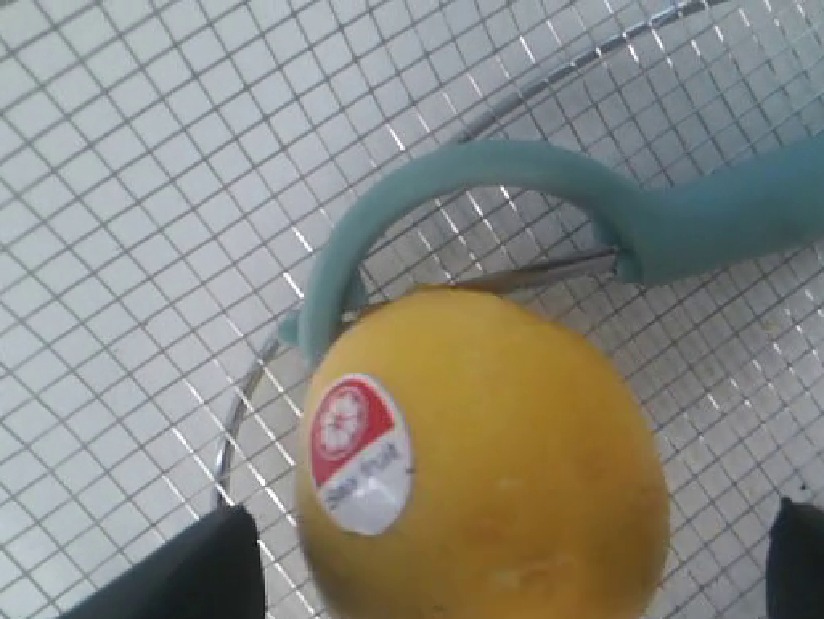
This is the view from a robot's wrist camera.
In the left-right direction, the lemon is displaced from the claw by 0.004 meters to the left.
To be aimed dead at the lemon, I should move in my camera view up.
